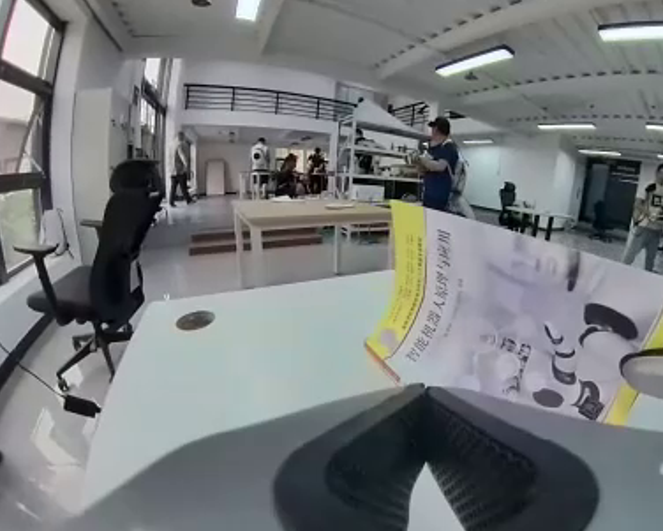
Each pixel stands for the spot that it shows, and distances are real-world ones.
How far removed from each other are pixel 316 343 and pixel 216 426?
6.08 inches

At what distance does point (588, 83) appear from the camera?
2152 mm

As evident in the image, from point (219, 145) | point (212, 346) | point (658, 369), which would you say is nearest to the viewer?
point (658, 369)

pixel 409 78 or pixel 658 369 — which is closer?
pixel 658 369

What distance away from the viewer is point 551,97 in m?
3.121

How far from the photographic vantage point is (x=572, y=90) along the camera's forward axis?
99.19 inches

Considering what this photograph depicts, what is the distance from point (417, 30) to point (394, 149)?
6.791 ft

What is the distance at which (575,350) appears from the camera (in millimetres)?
130

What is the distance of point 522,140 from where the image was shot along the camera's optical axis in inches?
176.68

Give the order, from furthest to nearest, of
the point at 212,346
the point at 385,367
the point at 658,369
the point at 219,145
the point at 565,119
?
the point at 219,145
the point at 565,119
the point at 212,346
the point at 385,367
the point at 658,369

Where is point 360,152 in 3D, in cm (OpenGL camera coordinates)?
(38.8, 175.5, -397.2)

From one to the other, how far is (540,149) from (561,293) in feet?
21.203

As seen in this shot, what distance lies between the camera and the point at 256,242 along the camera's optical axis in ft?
4.744

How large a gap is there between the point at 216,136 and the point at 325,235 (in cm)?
364.9

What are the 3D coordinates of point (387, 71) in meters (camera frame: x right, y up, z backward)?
(0.702, 3.125, -3.657)

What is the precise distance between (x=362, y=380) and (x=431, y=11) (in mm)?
3448

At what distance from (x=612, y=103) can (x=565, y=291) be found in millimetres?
5682

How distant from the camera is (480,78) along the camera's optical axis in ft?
11.041

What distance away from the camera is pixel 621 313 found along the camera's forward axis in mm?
105

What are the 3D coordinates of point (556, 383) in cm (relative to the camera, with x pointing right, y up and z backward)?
(15.9, -9.3, -14.1)

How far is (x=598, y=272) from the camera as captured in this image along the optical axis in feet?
0.381

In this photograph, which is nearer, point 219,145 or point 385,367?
point 385,367

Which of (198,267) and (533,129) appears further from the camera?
(533,129)
